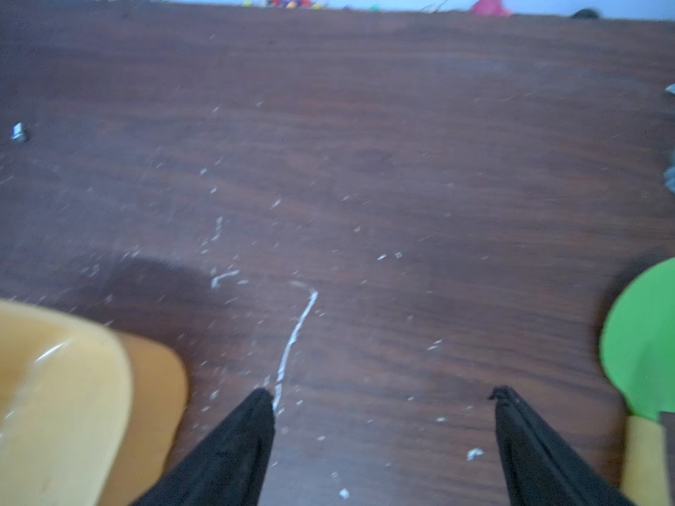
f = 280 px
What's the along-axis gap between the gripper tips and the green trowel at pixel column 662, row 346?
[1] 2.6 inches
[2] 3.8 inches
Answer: [2] 3.8 inches
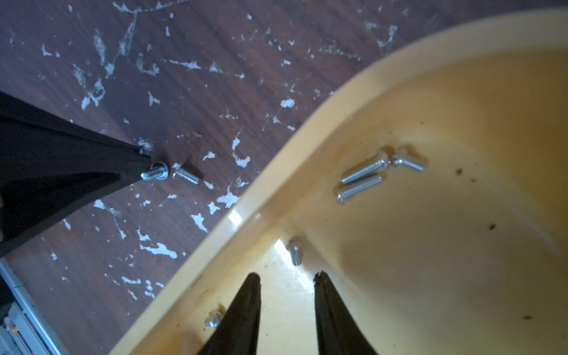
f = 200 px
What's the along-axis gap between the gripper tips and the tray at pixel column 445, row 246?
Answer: 0.4 inches
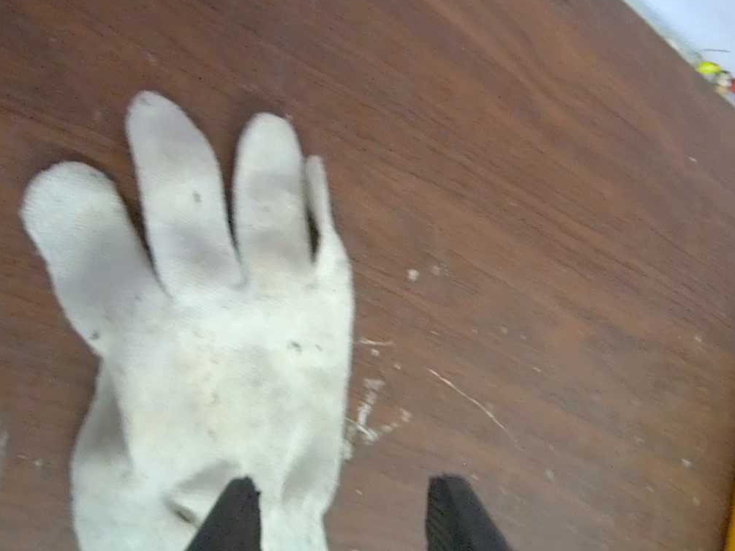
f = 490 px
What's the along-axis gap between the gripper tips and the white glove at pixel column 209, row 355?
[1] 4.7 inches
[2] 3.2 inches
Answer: [2] 3.2 inches
